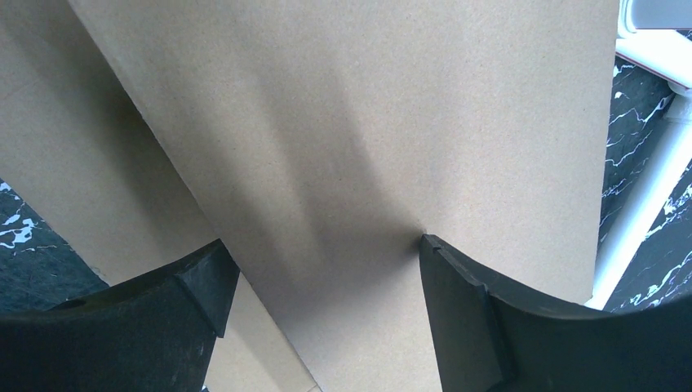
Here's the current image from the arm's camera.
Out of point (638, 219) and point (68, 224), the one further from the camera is point (638, 219).
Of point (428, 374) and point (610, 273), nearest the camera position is point (428, 374).
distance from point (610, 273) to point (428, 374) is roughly 23.5cm
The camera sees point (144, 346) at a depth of 7.6cm.
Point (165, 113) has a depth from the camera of 9.0cm.
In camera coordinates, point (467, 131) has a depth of 13.1cm.
